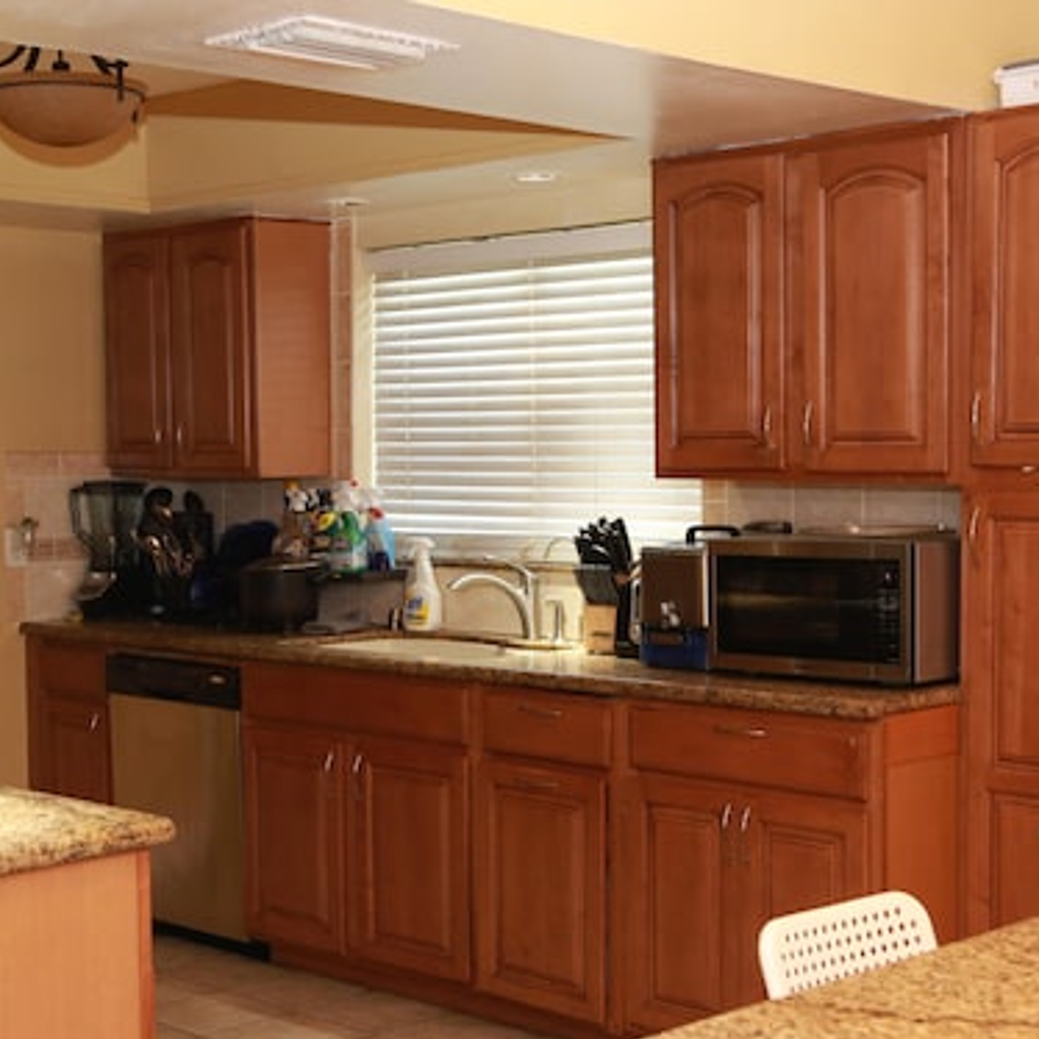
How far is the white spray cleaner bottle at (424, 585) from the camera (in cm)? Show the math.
Endpoints: (422, 538), (421, 632)
Real span ≈ 27.4 cm
Apparent span = sqrt((422 - 421)^2 + (632 - 538)^2) = 94 px
Focal length ≈ 2020 px
Depth = focal length * real span / apparent span = 2020 * 27.4 / 94 = 588.8 cm
